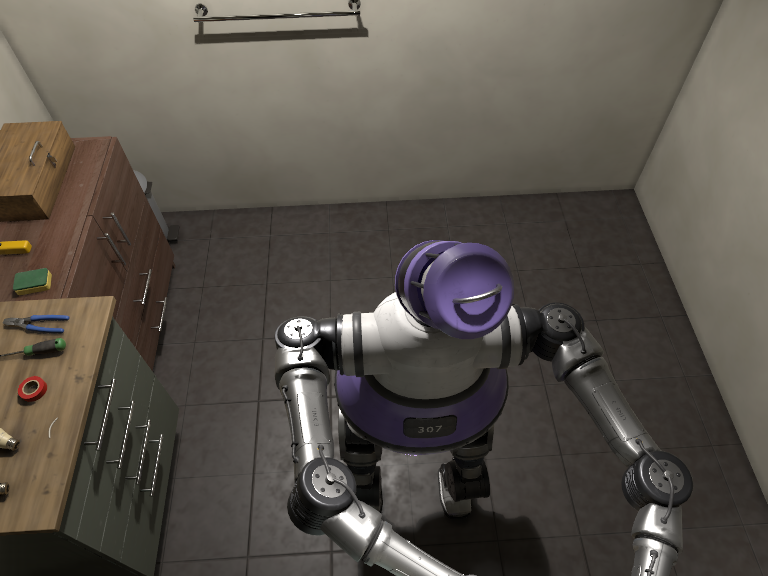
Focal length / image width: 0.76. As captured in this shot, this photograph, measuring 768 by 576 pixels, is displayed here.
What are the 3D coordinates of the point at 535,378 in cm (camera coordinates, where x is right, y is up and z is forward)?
(64.2, -38.4, 248.0)

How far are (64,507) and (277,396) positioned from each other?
114.0 centimetres

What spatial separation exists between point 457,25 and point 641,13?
726mm

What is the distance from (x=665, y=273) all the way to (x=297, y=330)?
224.0 centimetres

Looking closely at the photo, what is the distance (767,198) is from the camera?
208.7cm

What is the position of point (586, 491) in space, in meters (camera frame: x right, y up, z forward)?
(0.764, -0.768, 2.207)

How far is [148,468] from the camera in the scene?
191.9cm

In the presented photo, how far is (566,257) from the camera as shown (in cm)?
285.2

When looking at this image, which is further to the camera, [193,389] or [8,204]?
[193,389]

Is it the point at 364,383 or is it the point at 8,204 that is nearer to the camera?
the point at 364,383

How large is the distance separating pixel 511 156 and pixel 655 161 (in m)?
0.71

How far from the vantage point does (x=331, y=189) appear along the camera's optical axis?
2988 mm

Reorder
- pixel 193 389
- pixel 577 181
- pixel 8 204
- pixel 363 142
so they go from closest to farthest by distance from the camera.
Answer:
pixel 8 204 → pixel 193 389 → pixel 363 142 → pixel 577 181

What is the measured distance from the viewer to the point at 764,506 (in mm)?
2170

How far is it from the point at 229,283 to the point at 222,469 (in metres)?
0.90

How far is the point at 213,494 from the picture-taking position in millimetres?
2214

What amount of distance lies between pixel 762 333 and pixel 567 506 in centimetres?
96.0

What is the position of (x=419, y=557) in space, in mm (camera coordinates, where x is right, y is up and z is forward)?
(54, -412, 895)

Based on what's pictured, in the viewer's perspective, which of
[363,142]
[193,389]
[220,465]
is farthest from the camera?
[363,142]

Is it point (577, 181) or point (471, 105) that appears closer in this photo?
point (471, 105)

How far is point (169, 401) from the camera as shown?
7.050 feet

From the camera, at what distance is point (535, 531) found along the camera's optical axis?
2.13m

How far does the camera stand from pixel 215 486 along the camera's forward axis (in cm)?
223.1
